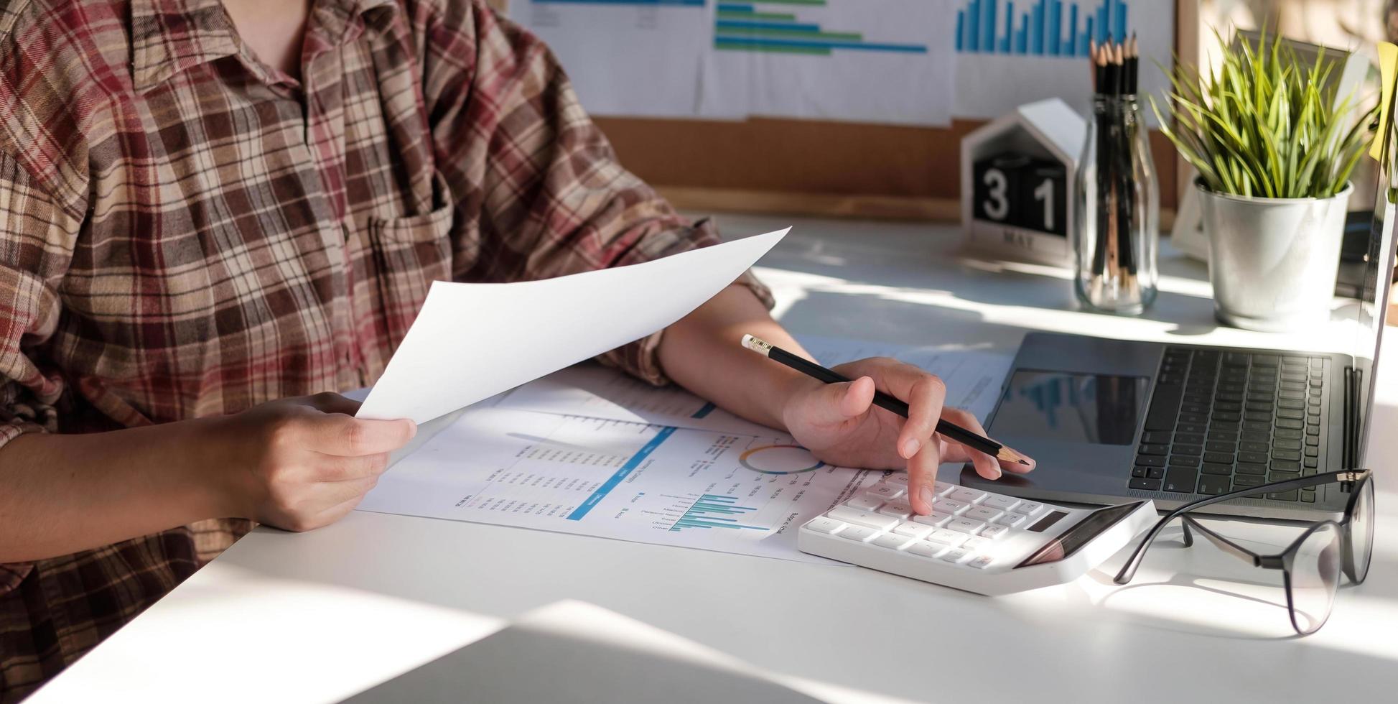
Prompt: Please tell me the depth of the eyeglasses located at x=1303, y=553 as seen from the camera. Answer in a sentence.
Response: From the viewpoint of this photo, the eyeglasses located at x=1303, y=553 is 82.0 cm away.

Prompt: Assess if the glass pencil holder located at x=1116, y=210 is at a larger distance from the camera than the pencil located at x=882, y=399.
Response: yep

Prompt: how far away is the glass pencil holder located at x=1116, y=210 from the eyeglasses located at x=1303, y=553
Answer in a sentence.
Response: A string stretched from the eyeglasses located at x=1303, y=553 to the glass pencil holder located at x=1116, y=210 would measure 52.3 cm.

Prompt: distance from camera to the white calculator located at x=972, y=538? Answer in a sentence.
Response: The estimated depth of the white calculator located at x=972, y=538 from the camera is 87.3 cm.

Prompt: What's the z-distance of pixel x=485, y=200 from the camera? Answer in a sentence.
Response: The distance from the camera to pixel x=485, y=200 is 125.8 cm.

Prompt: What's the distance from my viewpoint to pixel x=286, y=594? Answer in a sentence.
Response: From the lens, pixel x=286, y=594 is about 85.7 cm away.

